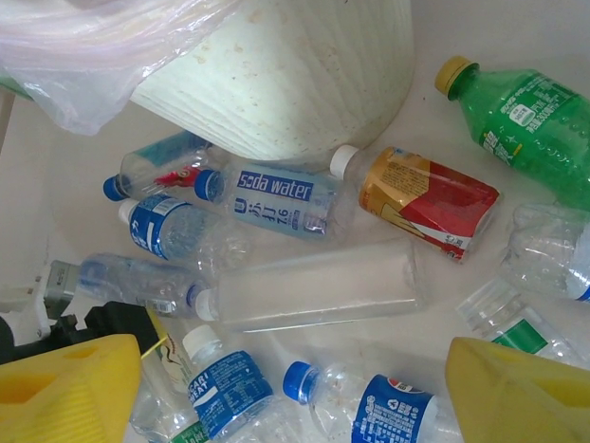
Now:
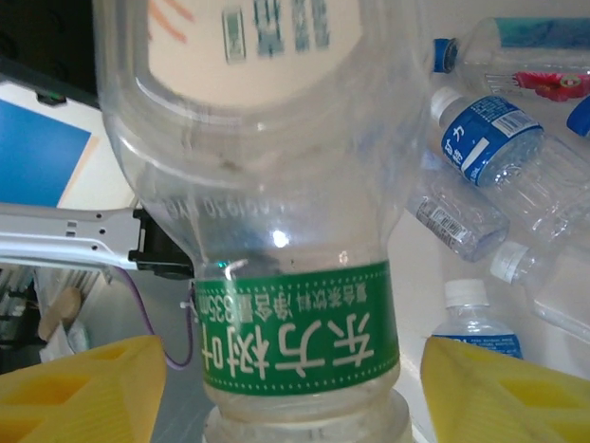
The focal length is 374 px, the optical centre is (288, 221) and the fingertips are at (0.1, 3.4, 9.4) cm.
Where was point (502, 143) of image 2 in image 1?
[162, 221]
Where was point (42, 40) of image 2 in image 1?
out of view
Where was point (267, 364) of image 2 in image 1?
out of view
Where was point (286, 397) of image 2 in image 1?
out of view
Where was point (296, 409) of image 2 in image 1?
out of view
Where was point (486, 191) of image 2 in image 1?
[175, 261]
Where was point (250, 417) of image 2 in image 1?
out of view
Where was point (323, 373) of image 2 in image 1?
out of view
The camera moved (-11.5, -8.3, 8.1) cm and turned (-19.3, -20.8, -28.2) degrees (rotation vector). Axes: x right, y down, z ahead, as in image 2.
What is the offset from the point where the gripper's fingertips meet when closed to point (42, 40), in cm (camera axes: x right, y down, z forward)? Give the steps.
In image 1: out of view, so can't triangulate
Depth ≈ 10.4 cm
Right of the camera = (x − centre x) × depth ÷ focal length = (42 − 288) × 10.4 ÷ 374 = -6.8 cm
Down from the camera = (y − centre y) × depth ÷ focal length = (40 − 221) × 10.4 ÷ 374 = -5.0 cm
Offset = (right, down, depth) − fingertips = (-6.8, -5.0, 10.4) − (0.1, 3.4, 9.4) = (-6.9, -8.4, 1.0) cm
Is that point where the fingertips would close? no
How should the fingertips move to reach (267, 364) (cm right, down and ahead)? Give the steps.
In image 1: out of view, so can't triangulate
Depth ≈ 7.7 cm
Right of the camera = (x − centre x) × depth ÷ focal length = (267 − 288) × 7.7 ÷ 374 = -0.4 cm
Down from the camera = (y − centre y) × depth ÷ focal length = (364 − 221) × 7.7 ÷ 374 = 2.9 cm
Offset = (right, down, depth) − fingertips = (-0.4, 2.9, 7.7) − (0.1, 3.4, 9.4) = (-0.5, -0.5, -1.7) cm
Is that point where the fingertips would close? maybe
